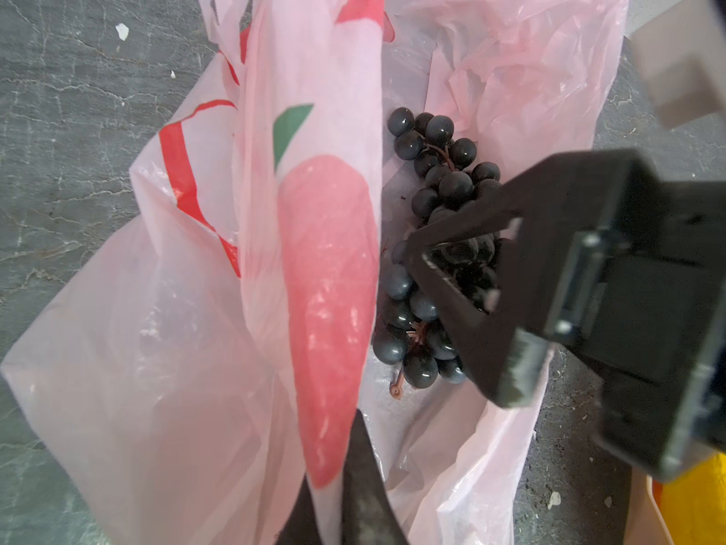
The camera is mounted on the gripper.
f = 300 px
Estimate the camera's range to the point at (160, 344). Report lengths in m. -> 0.137 m
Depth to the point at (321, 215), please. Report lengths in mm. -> 61 mm
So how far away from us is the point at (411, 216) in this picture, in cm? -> 21.2 cm
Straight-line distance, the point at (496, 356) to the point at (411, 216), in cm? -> 13.6 cm
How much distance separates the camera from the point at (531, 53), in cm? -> 18.9 cm
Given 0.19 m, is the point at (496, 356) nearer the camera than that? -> yes
